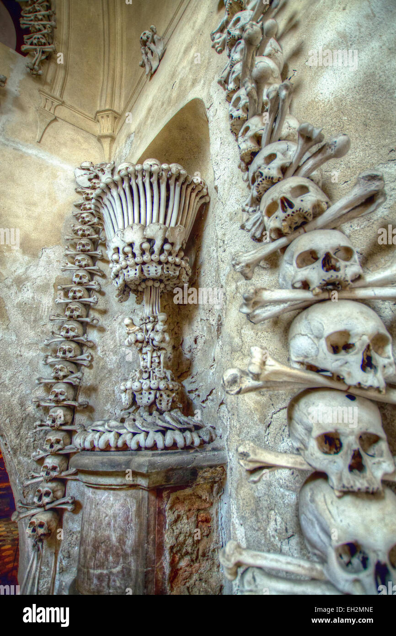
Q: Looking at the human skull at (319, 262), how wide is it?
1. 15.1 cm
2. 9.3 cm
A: 1
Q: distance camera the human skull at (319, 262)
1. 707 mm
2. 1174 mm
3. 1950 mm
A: 1
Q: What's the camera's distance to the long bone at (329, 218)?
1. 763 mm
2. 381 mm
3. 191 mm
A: 1
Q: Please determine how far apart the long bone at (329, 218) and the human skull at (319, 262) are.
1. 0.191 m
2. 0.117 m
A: 2
